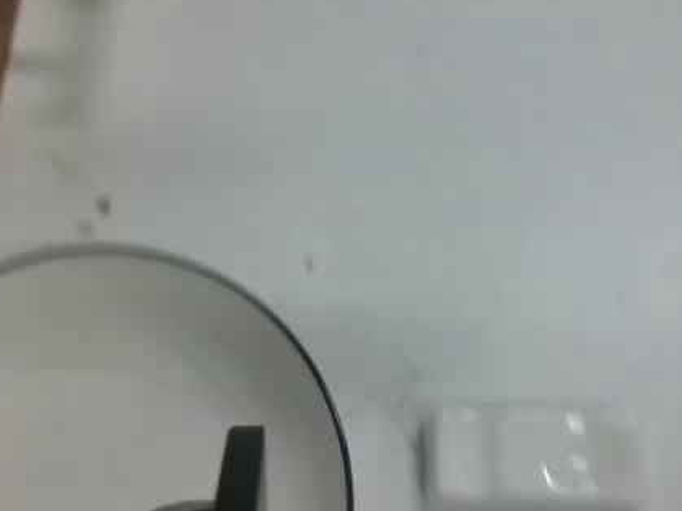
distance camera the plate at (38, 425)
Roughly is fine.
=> It's about 37 cm away.
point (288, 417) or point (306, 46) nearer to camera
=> That's point (288, 417).
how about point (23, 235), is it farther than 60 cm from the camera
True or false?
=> False
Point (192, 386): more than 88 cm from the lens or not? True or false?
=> False
